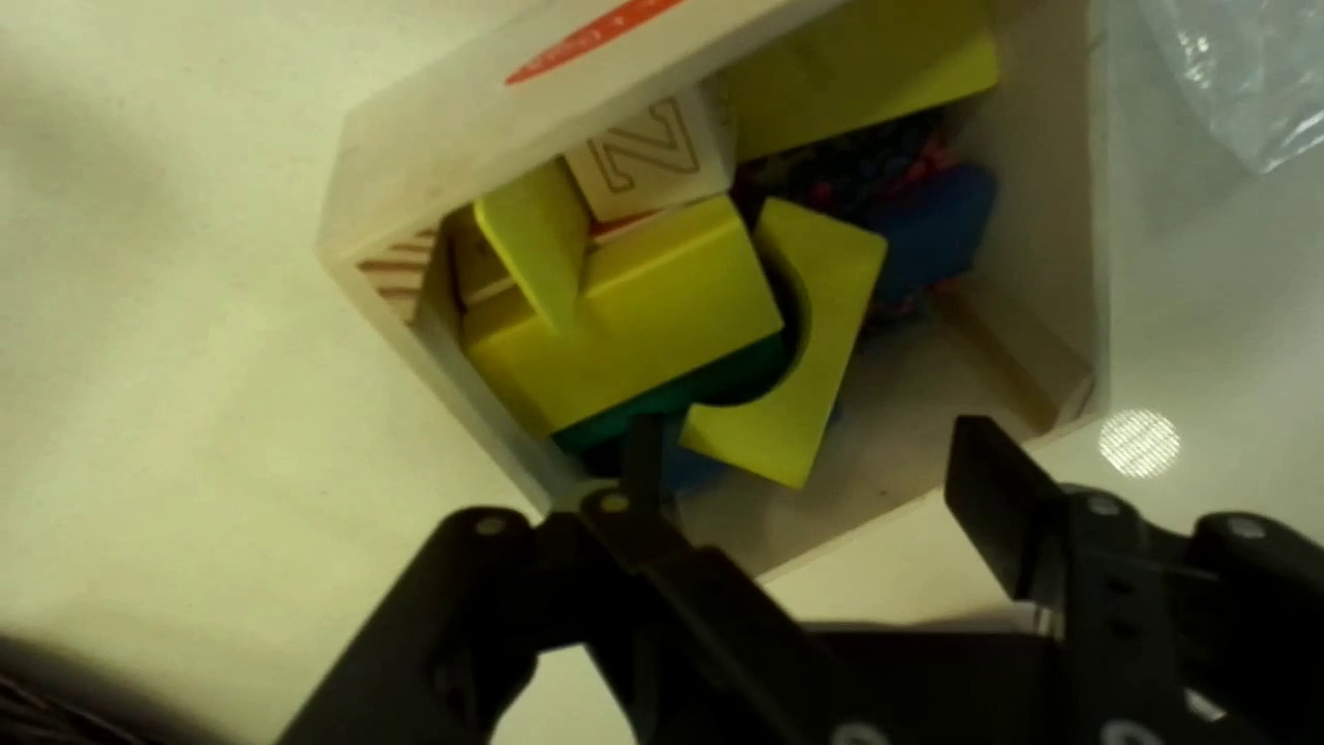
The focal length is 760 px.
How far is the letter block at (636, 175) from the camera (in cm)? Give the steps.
Real size ≈ 3.0 cm
Opposite edges: (589, 201), (722, 129)
Size in pixels = √((722 - 589)² + (201 - 129)²) = 151 px
Distance = focal length · real size / size in pixels = 760 · 3.0 / 151 = 15.1 cm
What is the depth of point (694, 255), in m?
0.144
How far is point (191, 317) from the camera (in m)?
0.178
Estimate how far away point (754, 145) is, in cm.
16.7
